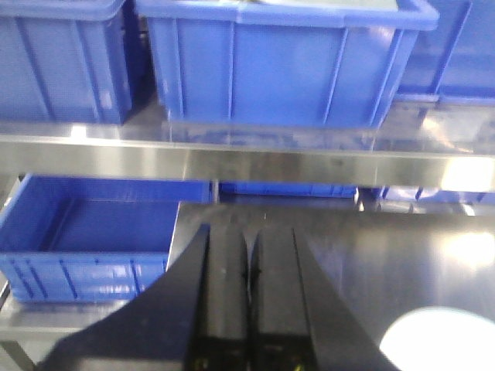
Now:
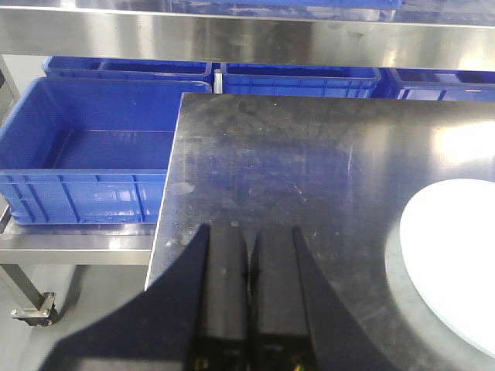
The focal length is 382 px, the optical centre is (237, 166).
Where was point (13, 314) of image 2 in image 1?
out of view
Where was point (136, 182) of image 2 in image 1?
[133, 263]
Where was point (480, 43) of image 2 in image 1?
[453, 169]
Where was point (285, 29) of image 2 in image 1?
[274, 157]
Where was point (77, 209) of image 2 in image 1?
[75, 287]
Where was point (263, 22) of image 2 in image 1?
[254, 152]
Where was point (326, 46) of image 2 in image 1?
[311, 170]
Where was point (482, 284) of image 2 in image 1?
out of view
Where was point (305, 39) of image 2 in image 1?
[292, 165]
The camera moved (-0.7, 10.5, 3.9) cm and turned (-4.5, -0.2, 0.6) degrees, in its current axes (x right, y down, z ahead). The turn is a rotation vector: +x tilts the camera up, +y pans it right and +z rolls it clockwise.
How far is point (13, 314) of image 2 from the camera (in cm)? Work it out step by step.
In image 1: out of view, so can't triangulate
Depth ≈ 101.7 cm
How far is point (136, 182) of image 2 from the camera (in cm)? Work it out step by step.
In image 1: (133, 263)
Lens distortion: small
Corrected for the turn = (133, 263) rotated by (4.5, 0.2, -0.6) degrees = (137, 233)
Disparity in y = 233 - 182 = 51 px
Pixels from centre = 233 - 166 = 67 px
Depth = (focal length · move down - pixels from centre · move ahead) / disparity = (382 · 10.5 - 67 · 3.9) / 51 = (4011 - 261.3) / 51 = 3749.7 / 51 = 73.5 cm
